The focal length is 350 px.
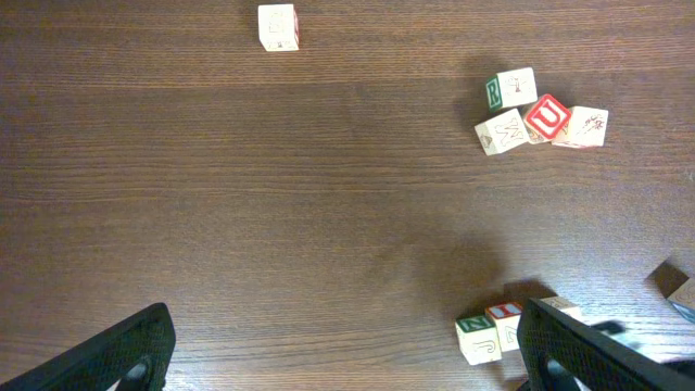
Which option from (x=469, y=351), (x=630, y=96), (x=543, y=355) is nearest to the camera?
(x=543, y=355)

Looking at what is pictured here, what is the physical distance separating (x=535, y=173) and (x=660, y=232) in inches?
5.34

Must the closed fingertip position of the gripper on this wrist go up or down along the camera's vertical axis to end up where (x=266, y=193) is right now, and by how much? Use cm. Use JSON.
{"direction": "up", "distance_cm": 3.6}

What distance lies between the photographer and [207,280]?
34.2 centimetres

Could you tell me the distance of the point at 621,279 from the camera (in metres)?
0.34

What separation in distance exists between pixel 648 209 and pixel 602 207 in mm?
45

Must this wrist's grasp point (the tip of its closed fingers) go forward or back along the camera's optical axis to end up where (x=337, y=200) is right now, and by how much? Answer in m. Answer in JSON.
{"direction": "forward", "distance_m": 0.243}

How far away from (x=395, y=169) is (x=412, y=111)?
0.06 metres

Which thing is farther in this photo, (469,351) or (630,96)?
(630,96)

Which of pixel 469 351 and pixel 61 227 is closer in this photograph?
pixel 469 351

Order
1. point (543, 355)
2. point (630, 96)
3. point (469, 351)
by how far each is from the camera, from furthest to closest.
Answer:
point (630, 96) > point (469, 351) > point (543, 355)

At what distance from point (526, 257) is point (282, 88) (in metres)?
0.28

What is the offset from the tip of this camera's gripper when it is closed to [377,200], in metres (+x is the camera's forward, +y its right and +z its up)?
(0.243, 0.029, 0.030)

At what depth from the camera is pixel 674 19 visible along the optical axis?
0.33m

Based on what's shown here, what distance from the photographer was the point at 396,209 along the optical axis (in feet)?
1.11

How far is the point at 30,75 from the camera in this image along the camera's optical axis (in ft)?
1.10

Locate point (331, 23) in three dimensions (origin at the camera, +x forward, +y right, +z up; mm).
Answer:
(332, -16, 163)

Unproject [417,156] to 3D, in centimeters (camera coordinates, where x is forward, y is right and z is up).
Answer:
(33.6, 6.6, 3.8)

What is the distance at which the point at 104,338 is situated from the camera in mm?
71

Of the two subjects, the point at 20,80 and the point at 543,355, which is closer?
the point at 543,355

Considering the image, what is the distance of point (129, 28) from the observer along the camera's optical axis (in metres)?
0.33

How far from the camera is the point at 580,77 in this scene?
0.33 m

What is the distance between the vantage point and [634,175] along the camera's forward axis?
33.5 centimetres

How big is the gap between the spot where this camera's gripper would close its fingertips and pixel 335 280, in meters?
0.25

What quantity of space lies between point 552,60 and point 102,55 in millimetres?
429

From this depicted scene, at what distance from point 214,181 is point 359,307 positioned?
7.30 inches

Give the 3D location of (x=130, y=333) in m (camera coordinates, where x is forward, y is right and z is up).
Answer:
(0.077, -0.048, -0.030)
